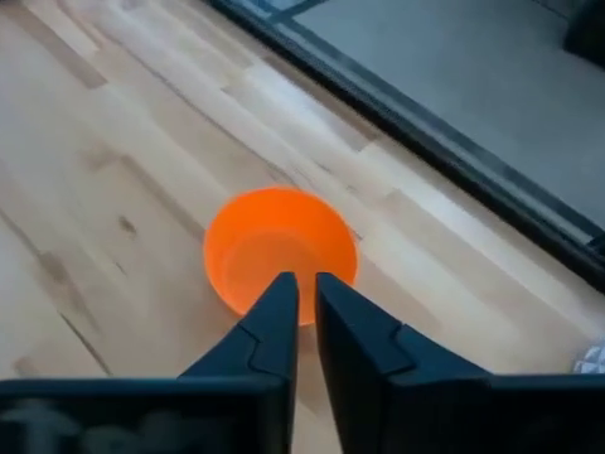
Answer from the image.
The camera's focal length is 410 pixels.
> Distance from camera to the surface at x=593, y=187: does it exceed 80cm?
yes
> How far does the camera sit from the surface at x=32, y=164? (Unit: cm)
Somewhere near 36.5cm.
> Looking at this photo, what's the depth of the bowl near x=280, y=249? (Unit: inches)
Depth: 14.3in.
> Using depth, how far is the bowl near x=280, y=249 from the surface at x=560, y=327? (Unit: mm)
About 254mm, straight-line.
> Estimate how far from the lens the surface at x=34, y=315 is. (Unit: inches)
Maybe 11.7in.
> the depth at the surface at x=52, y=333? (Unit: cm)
The surface at x=52, y=333 sits about 29.3cm away.
